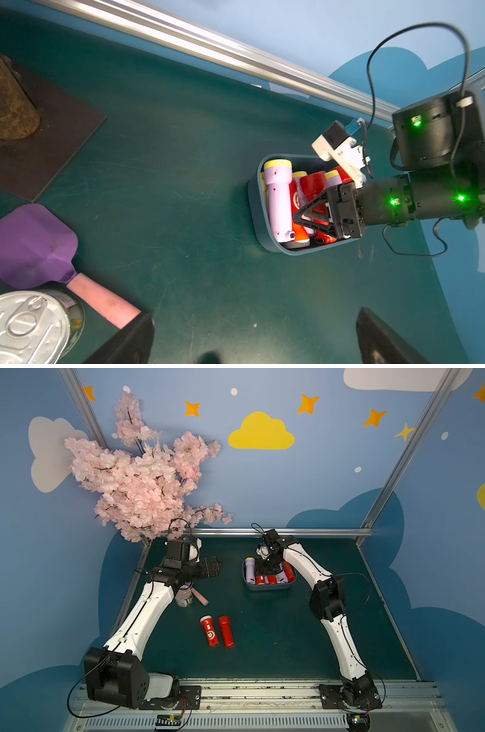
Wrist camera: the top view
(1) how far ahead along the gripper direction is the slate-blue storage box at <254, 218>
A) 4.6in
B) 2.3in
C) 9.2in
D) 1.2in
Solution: C) 9.2in
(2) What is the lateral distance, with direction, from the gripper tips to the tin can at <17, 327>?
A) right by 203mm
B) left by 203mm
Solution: B) left by 203mm
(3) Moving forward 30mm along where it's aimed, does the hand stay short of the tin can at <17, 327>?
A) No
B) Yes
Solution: B) Yes
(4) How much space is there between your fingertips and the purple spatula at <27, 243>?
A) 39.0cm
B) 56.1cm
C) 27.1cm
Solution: C) 27.1cm
